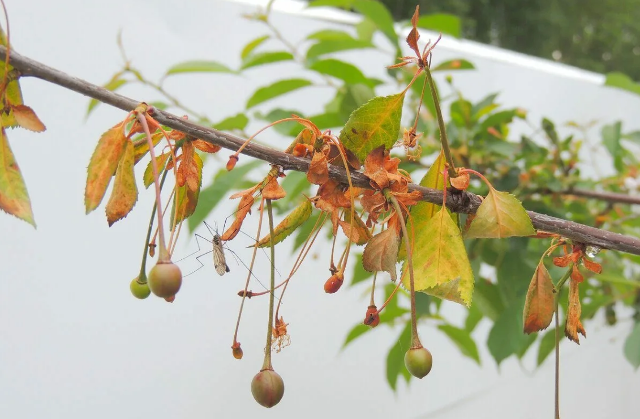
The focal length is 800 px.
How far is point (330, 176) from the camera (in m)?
0.22
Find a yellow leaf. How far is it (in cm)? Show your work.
Location: (442, 261)
Edge pixels: (432, 217), (452, 300)
Apparent span = sqrt((452 - 432)^2 + (300 - 217)^2) = 85 px
Physical span: about 2.4 cm
Distance from the camera = focal length * physical span / apparent span = 800 * 2.4 / 85 = 22.6 cm
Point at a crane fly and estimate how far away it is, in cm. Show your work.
Location: (219, 256)
Edge pixels: (215, 233), (222, 274)
Apparent span = sqrt((222 - 215)^2 + (274 - 233)^2) = 42 px
Physical span: about 1.3 cm
Distance from the camera = focal length * physical span / apparent span = 800 * 1.3 / 42 = 24.8 cm
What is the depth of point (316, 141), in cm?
22.3
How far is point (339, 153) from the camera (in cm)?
22.6
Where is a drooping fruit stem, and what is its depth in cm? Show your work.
Location: (271, 286)
Edge pixels: (269, 368), (270, 199)
Apparent span = sqrt((270 - 269)^2 + (368 - 199)^2) = 169 px
Physical span: about 4.4 cm
Distance from the camera = focal length * physical span / apparent span = 800 * 4.4 / 169 = 20.8 cm
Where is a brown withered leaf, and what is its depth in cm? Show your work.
Location: (123, 188)
Edge pixels: (112, 225), (132, 142)
Apparent span = sqrt((132 - 112)^2 + (225 - 142)^2) = 85 px
Physical span: about 2.3 cm
Distance from the camera = focal length * physical span / apparent span = 800 * 2.3 / 85 = 21.6 cm
